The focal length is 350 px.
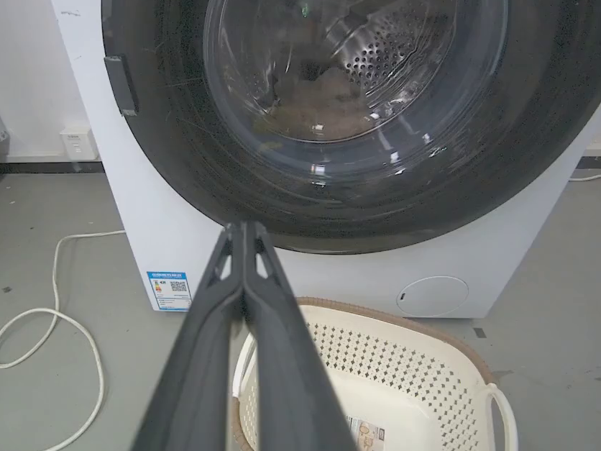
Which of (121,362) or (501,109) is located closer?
(501,109)

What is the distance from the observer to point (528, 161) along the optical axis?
1.328ft

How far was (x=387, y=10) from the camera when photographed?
14.79 inches

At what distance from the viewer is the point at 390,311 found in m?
0.664

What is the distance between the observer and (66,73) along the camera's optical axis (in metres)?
0.870

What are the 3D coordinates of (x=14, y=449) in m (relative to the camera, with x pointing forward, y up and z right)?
(0.481, -0.349, -0.438)

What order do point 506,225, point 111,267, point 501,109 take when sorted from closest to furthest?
point 501,109
point 506,225
point 111,267

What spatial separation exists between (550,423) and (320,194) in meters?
0.503

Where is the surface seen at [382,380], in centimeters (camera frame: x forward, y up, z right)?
(59.3, -24.9, 12.9)

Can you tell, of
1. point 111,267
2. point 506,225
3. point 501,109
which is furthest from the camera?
point 111,267

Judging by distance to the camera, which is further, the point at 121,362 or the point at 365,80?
the point at 121,362

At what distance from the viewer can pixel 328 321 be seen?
55.7 centimetres

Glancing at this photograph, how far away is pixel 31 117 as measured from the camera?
944mm

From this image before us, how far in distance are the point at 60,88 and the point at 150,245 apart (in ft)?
2.347

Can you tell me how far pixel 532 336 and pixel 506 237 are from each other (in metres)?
0.265

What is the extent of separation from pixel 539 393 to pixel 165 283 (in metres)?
0.639

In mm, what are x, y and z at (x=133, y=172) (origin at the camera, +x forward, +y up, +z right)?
(446, 71, -225)

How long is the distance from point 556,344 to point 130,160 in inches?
30.80

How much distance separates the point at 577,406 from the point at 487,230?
1.083 ft

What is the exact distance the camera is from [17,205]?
0.933 metres

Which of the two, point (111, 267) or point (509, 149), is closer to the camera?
point (509, 149)

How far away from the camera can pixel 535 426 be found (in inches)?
22.68

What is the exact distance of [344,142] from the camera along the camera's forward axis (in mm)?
475
